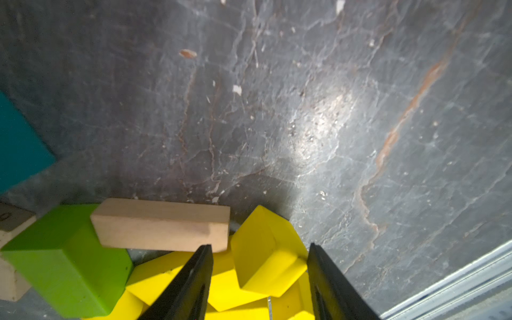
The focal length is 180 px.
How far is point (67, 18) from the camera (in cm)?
6.8
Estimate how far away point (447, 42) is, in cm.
7.8
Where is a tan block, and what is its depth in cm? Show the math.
Location: (161, 223)
Endpoints: (91, 221), (228, 230)
Size in pixels = √((228 − 91)² + (230 − 221)²) = 137 px
Real size ≈ 7.3 cm
Depth = focal length × real size ÷ size in pixels = 180 × 7.3 ÷ 137 = 9.6 cm
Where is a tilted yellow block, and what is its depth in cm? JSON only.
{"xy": [265, 250], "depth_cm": 8.9}
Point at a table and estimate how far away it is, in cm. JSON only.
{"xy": [332, 110], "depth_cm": 8.8}
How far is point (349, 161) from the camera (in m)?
0.102
